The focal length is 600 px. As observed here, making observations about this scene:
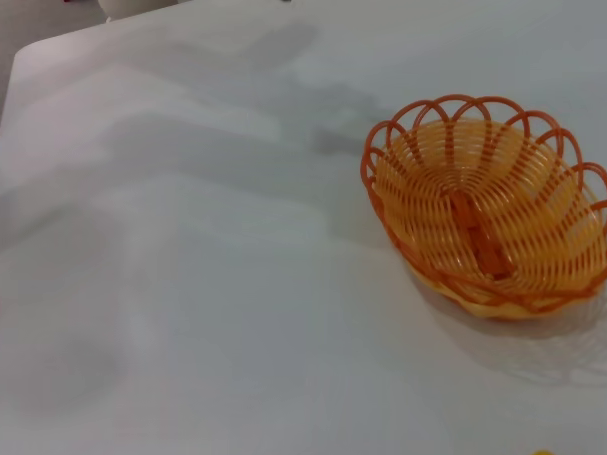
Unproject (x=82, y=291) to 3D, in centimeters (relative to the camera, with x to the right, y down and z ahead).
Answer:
(-14.1, 4.1, 39.2)

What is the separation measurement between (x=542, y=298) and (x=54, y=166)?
399 millimetres

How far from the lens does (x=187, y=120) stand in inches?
20.82

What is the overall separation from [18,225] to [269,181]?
189 millimetres

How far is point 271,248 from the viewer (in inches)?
15.44

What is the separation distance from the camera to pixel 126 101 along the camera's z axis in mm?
572

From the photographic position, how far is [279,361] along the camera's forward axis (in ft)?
1.068

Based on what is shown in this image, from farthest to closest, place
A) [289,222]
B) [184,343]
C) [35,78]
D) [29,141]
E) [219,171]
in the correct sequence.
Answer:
[35,78] > [29,141] > [219,171] > [289,222] > [184,343]

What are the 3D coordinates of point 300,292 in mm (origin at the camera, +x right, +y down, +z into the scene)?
(-2, 39, 360)

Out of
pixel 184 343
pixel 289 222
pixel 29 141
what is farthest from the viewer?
pixel 29 141

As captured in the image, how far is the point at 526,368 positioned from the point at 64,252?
1.005ft

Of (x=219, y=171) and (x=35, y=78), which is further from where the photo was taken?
(x=35, y=78)

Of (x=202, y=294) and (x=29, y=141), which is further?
(x=29, y=141)

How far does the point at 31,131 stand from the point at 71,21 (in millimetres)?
2293

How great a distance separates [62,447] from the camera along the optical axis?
30.9 cm

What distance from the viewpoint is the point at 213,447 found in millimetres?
295

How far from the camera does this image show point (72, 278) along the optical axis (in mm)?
402

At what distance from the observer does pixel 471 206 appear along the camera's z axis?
0.382 meters

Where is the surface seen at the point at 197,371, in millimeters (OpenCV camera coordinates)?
(-58, 78, 330)

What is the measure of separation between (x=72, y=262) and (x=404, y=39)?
0.358 m

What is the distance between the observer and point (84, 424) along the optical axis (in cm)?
31.8

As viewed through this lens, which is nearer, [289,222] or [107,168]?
[289,222]

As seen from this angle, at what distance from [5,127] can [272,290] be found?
355 mm
